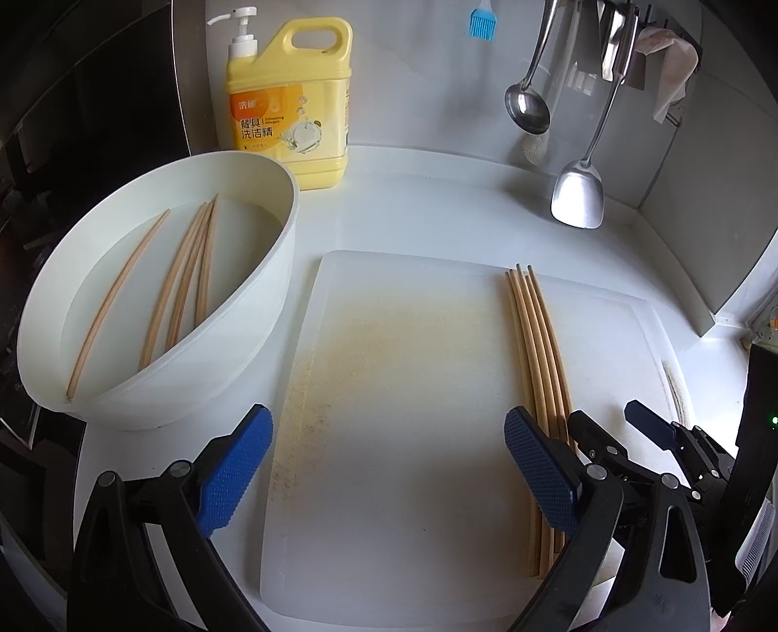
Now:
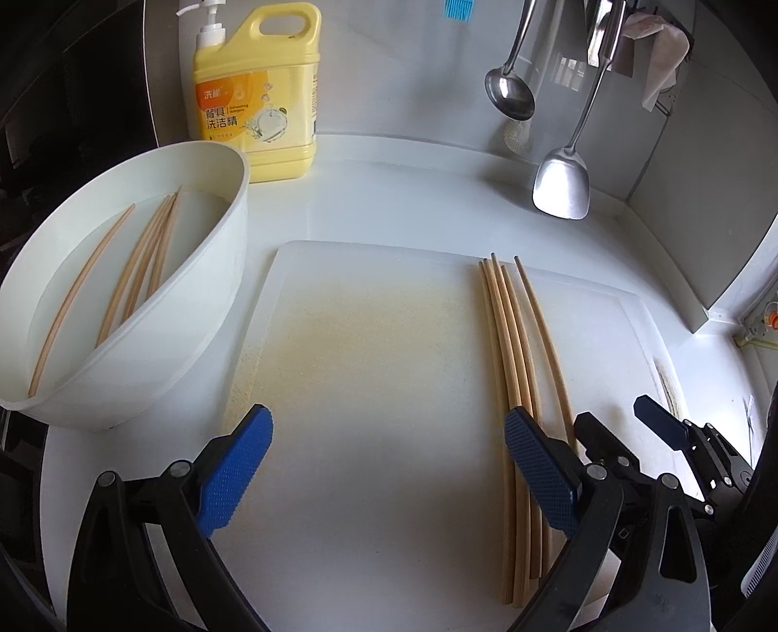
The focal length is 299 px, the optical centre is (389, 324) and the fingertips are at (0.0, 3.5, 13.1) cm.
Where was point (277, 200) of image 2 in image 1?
[313, 210]
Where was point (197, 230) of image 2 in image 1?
[241, 238]
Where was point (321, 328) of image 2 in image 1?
[368, 333]
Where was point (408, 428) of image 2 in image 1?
[445, 424]
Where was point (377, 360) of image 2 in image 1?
[419, 362]
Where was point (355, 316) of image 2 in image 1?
[397, 323]
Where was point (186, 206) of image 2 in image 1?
[225, 214]
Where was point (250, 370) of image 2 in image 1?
[304, 371]
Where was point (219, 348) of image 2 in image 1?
[270, 351]
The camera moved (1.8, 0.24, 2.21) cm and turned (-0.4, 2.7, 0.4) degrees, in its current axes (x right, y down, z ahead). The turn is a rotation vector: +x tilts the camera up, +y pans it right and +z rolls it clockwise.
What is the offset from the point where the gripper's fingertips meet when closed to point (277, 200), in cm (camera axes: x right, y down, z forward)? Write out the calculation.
Match in image 1: (313, 210)
Lens distortion: too large to triangulate
Depth by eye ≈ 28.1 cm
Right of the camera ≈ -11.9 cm
Down from the camera ≈ -13.2 cm
Offset = (right, down, depth) − fingertips = (-11.9, -13.2, 28.1) − (0.0, 3.5, 13.1) = (-11.9, -16.7, 15.0) cm
Is that point where the fingertips would close? no
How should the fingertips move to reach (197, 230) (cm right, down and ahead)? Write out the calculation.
Match in image 1: (241, 238)
Lens distortion: too large to triangulate
Depth by eye ≈ 20.7 cm
Right of the camera ≈ -16.3 cm
Down from the camera ≈ -8.1 cm
Offset = (right, down, depth) − fingertips = (-16.3, -8.1, 20.7) − (0.0, 3.5, 13.1) = (-16.3, -11.6, 7.6) cm
Is that point where the fingertips would close? no
